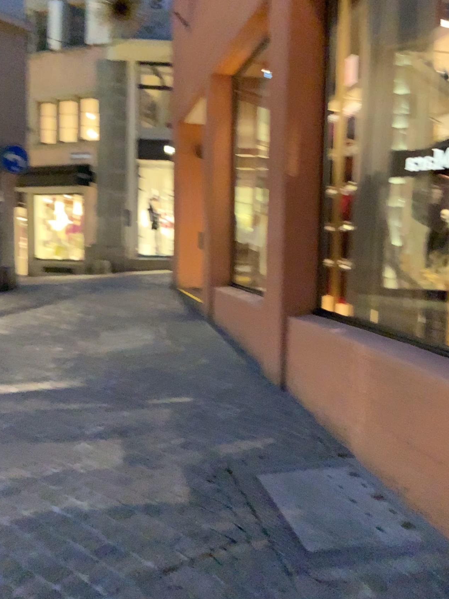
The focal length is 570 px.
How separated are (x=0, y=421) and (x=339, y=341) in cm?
233

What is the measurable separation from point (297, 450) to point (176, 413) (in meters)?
0.99

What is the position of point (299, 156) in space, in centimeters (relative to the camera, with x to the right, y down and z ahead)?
(58, -109, 434)

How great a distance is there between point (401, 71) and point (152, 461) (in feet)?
9.18

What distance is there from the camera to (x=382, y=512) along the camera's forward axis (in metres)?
2.60

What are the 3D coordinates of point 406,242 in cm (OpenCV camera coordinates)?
(118, -37, 367)

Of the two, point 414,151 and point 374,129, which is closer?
point 414,151

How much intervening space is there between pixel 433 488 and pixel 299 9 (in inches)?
136

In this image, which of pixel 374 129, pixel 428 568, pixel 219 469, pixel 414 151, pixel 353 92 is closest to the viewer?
pixel 428 568

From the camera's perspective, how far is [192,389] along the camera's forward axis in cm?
446

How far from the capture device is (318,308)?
431 centimetres

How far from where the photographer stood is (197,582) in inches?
83.6

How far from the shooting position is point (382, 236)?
3.77 meters

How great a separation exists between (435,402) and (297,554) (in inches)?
34.0

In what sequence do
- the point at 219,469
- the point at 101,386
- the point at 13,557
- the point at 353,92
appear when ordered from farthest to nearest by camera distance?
the point at 101,386, the point at 353,92, the point at 219,469, the point at 13,557

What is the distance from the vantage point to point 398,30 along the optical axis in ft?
11.6

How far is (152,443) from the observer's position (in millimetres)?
3450

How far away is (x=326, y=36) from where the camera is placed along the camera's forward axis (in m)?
4.17

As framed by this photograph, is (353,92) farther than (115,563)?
Yes

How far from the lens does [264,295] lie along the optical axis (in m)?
4.72

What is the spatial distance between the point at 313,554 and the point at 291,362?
81.1 inches

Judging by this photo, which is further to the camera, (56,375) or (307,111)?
(56,375)

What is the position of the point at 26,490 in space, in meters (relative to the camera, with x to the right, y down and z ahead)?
(-0.98, 0.95, 2.88)
